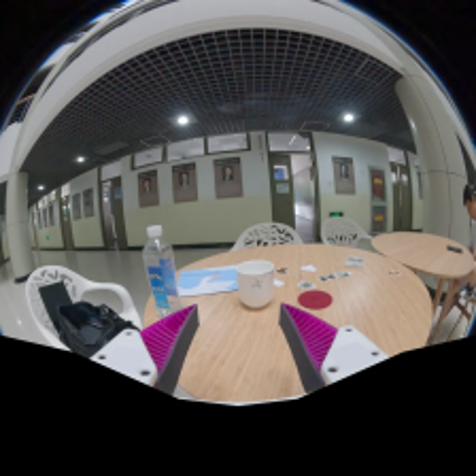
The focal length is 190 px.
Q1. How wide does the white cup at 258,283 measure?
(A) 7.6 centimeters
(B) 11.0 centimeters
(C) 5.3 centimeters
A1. (A)

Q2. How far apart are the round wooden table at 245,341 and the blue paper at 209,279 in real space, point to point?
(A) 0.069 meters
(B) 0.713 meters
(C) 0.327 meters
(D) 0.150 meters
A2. (C)

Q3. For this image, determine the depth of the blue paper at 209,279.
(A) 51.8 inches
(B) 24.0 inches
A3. (B)

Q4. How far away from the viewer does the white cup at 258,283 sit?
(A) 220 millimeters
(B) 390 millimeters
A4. (B)

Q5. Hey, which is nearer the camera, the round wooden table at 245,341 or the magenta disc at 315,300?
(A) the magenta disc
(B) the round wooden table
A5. (B)

